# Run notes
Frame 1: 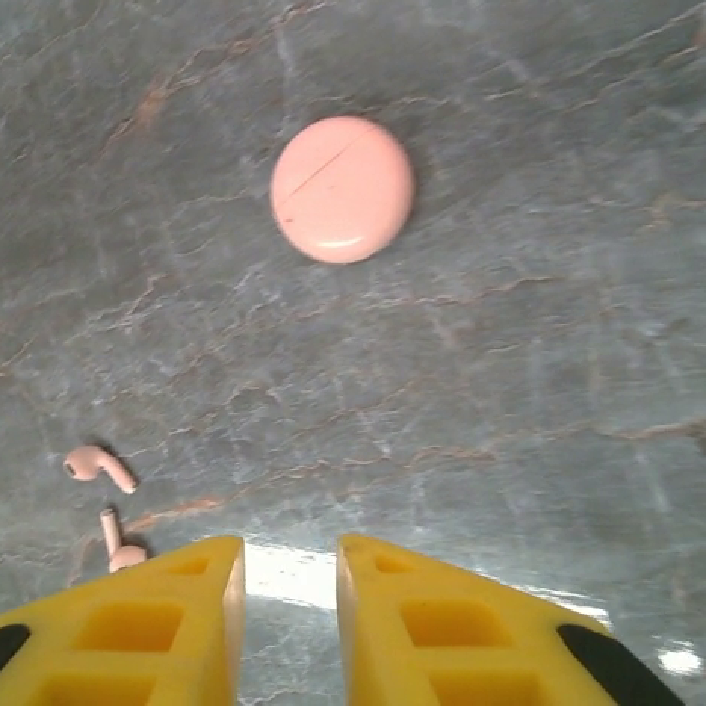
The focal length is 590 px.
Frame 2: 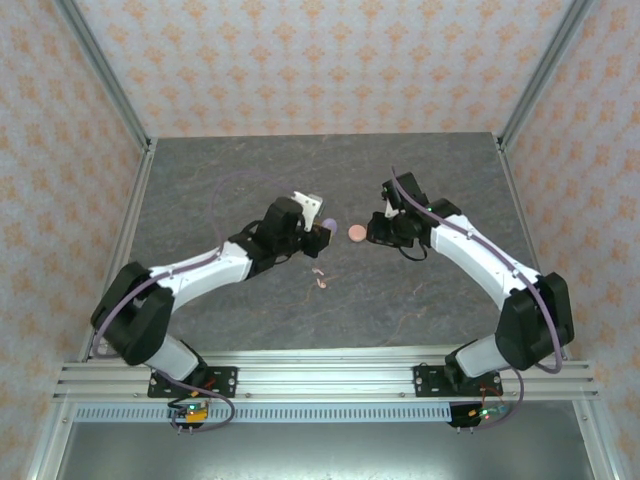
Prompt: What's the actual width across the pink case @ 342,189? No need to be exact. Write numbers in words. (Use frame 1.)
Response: Five centimetres

